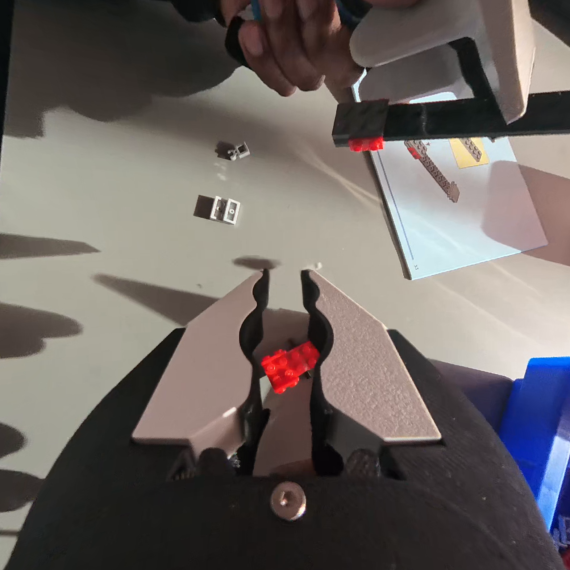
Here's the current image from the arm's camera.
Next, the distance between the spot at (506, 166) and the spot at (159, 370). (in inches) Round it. 12
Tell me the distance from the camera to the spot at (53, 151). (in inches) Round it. 8
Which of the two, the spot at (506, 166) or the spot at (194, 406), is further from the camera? spot at (506, 166)
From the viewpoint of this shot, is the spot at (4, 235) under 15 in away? Yes
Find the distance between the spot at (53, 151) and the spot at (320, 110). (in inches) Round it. 7
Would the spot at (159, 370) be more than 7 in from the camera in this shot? No
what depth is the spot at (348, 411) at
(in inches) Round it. 3
